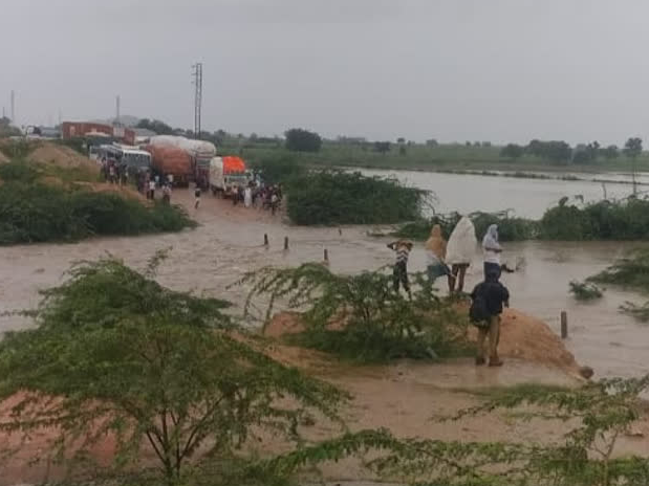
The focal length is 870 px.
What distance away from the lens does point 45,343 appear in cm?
632

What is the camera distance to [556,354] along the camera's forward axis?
12.9 meters

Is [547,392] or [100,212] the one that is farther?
[100,212]

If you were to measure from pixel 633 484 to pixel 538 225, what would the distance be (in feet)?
109

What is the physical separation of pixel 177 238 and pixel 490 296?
2274 cm

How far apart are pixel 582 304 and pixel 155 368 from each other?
16.1 m

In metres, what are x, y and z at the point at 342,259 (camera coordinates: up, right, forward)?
(-0.53, 0.58, 28.43)

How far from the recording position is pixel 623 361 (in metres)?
14.6

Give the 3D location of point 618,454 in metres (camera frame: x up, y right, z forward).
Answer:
(-1.94, 2.69, 8.00)

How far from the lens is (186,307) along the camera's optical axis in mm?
8397

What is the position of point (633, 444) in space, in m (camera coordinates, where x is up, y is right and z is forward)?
(-1.97, 3.02, 8.54)

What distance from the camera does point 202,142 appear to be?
49.1 meters

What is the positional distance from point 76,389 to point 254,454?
1385 mm

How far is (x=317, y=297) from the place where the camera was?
502 inches

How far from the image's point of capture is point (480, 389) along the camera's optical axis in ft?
35.5

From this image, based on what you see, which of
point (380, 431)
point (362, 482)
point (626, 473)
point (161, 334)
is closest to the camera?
point (626, 473)

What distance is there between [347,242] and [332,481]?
86.2 feet

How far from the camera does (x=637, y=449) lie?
8352mm

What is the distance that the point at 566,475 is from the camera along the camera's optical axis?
4.08m

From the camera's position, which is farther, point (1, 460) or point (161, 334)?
point (1, 460)

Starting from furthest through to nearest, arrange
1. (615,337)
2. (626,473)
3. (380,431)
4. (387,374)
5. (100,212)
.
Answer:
1. (100,212)
2. (615,337)
3. (387,374)
4. (380,431)
5. (626,473)

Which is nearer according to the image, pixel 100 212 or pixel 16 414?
pixel 16 414

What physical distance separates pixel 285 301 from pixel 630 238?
2221 cm
